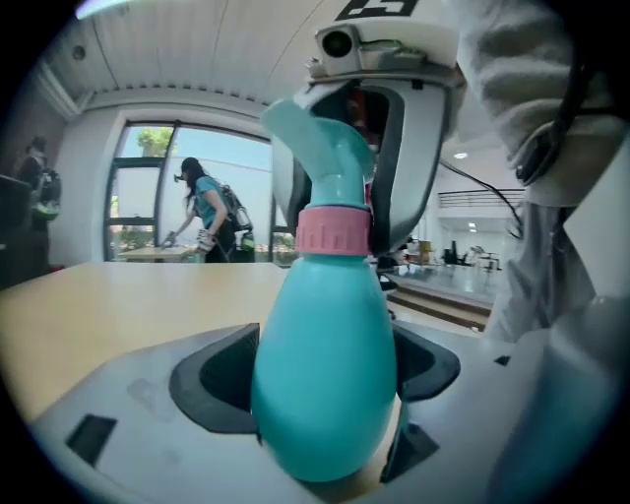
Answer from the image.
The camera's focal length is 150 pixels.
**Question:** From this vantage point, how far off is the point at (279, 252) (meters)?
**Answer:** About 2.593 meters

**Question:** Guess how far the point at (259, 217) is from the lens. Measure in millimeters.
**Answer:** About 2302 millimeters

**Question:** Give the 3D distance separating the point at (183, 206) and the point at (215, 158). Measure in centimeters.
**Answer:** About 85.5 centimeters

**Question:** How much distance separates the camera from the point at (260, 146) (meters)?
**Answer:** About 2.131 meters

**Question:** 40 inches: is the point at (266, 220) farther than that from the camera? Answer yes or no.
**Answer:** Yes

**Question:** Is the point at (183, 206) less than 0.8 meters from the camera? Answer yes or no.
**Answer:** No

